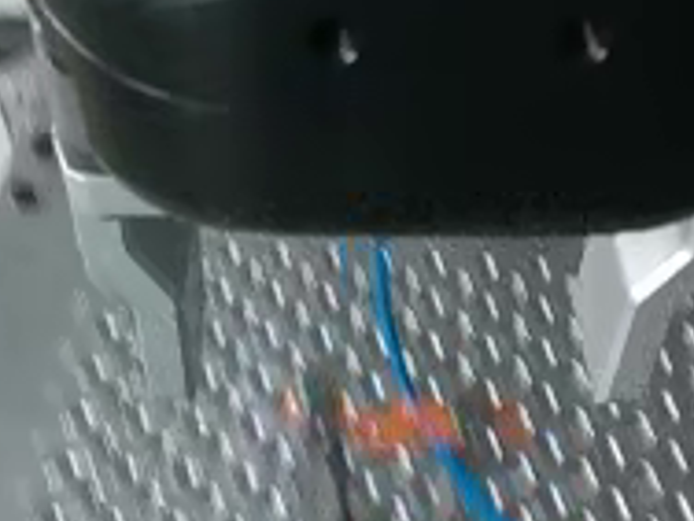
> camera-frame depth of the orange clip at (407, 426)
38.1 cm
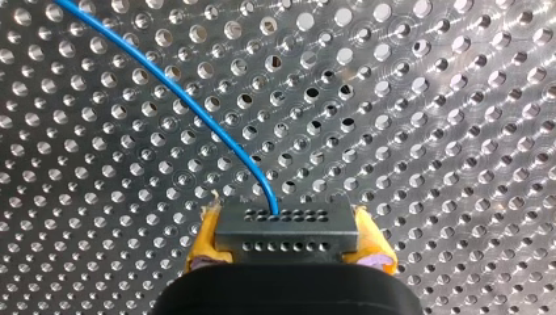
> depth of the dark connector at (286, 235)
11.2 cm
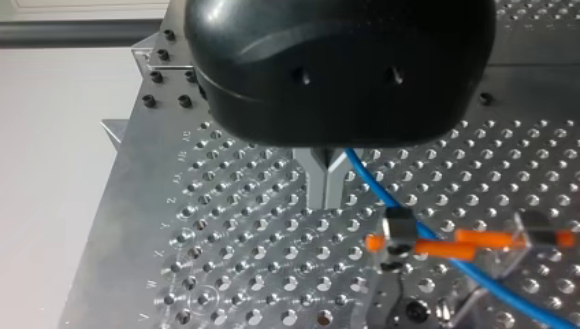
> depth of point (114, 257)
26.2 cm
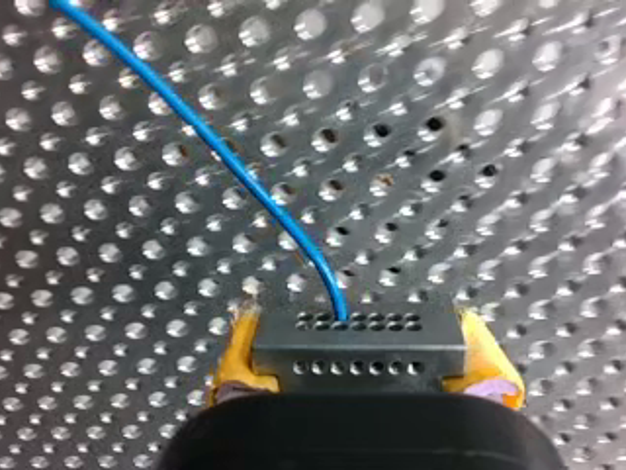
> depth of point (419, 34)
20.3 cm
